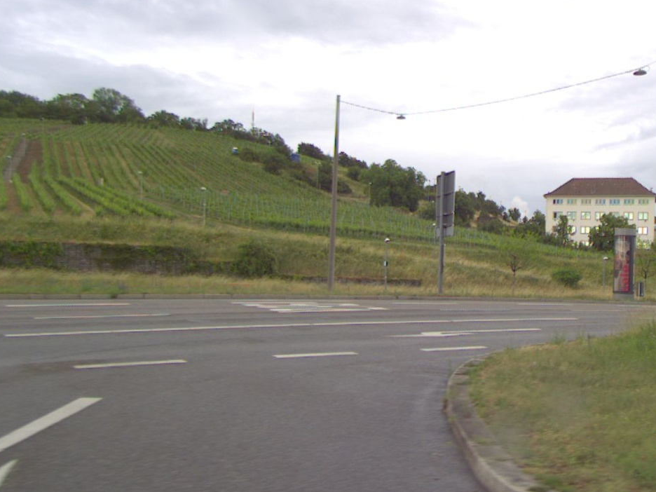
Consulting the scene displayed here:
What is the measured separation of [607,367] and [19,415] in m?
6.93

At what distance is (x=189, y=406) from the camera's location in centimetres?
723

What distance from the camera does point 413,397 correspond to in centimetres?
805

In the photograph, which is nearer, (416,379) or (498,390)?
(498,390)

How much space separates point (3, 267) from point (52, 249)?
28.7 ft

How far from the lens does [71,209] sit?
74.1m

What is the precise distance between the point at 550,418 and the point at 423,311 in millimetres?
13951

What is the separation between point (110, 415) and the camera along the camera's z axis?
6.99 metres

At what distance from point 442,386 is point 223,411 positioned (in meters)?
3.10

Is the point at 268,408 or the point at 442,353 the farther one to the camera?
the point at 442,353

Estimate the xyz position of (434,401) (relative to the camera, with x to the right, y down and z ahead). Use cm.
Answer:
(123, 172, 776)

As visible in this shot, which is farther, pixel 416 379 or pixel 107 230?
pixel 107 230

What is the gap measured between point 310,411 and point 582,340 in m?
6.64

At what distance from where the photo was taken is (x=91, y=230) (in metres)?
58.5

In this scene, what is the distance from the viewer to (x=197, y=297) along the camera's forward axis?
2228 cm

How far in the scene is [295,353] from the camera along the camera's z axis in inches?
454

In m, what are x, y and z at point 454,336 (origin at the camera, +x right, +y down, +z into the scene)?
(2.68, 1.83, 14.29)

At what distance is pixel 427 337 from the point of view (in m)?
14.1

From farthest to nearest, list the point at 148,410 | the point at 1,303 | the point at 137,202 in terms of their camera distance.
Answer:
1. the point at 137,202
2. the point at 1,303
3. the point at 148,410

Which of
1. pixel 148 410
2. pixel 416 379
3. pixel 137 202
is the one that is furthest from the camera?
pixel 137 202

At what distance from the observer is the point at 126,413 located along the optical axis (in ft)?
23.0

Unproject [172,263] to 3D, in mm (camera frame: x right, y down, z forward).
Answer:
(-11839, 1418, 56898)

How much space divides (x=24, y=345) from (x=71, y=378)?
3.23 meters
